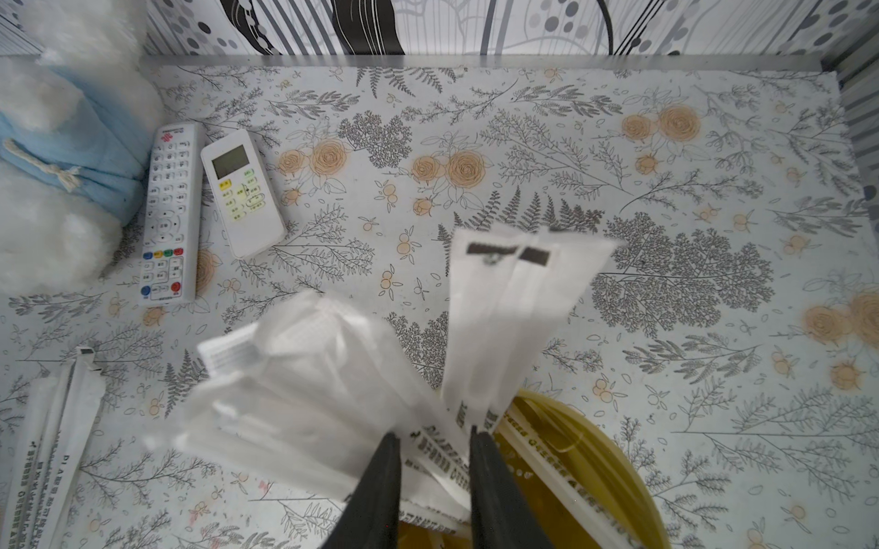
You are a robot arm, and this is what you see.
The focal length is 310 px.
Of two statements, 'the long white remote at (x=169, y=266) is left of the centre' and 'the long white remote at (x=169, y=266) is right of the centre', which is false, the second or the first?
the second
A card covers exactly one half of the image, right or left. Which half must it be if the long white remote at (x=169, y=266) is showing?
right
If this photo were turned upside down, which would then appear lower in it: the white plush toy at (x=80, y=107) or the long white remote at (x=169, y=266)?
the white plush toy
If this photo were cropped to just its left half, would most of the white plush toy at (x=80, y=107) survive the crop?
yes
